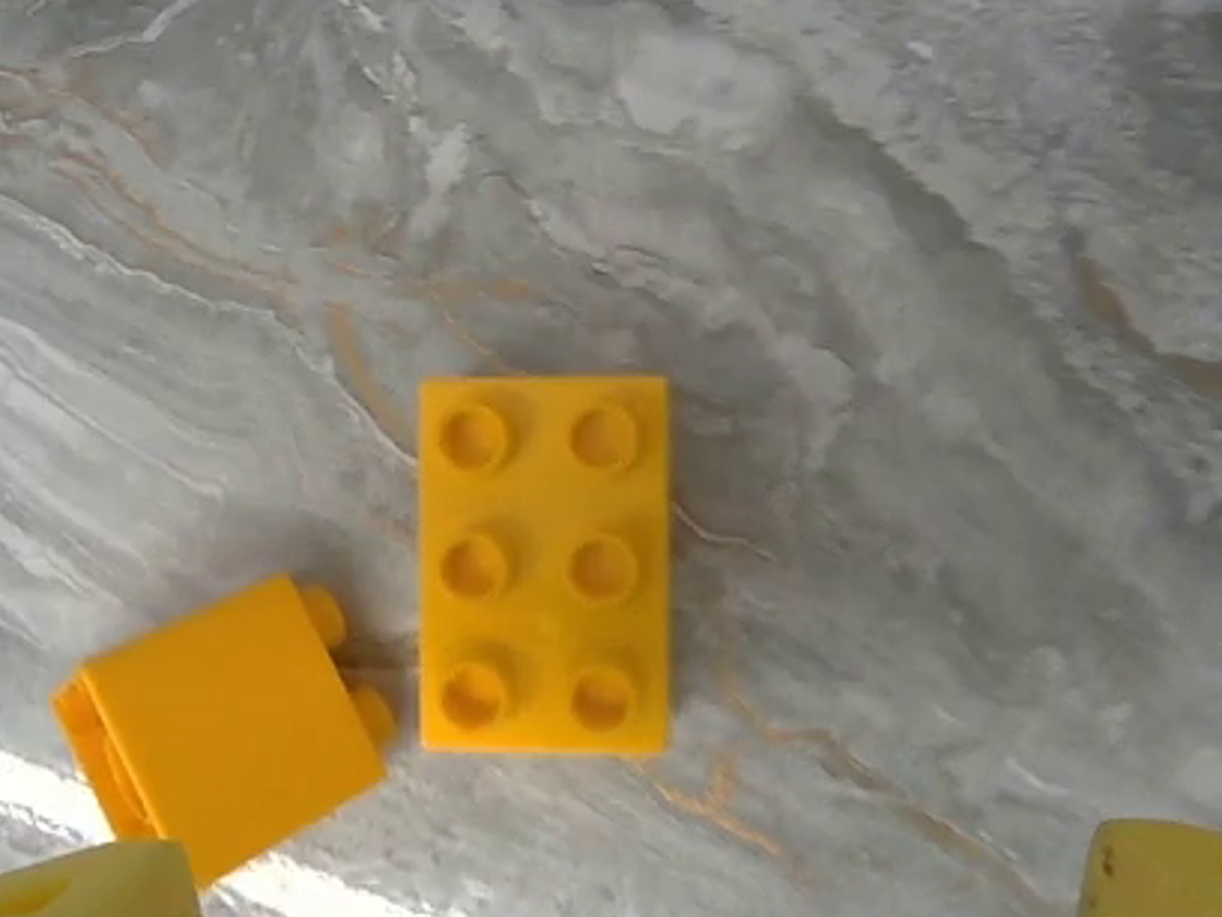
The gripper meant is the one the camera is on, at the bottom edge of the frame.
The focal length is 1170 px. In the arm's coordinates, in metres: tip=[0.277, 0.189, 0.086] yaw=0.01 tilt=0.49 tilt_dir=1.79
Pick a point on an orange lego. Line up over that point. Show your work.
Orange lego: at (545, 470)
Going straight down, the gripper lands at: (691, 714)
Offset right in the image ≈ -0.017 m
Offset up in the image ≈ 0.034 m
Image right, in the arm's axes = (cos(yaw), sin(yaw)) = (cos(0.01), sin(0.01)) = (1.000, 0.010)
Image up, in the arm's axes = (-sin(yaw), cos(yaw)) = (-0.010, 1.000)
Move = offset right * image right + offset up * image up = -0.017 * (1.000, 0.010) + 0.034 * (-0.010, 1.000) = (-0.017, 0.034) m
Target = tip + move = (0.277, 0.189) + (-0.017, 0.034) = (0.260, 0.223) m
Distance to move = sqrt((-0.017)^2 + 0.034^2) = 0.038 m
Lined up already (within 0.02 m)? 0.038 >= 0.02, so no
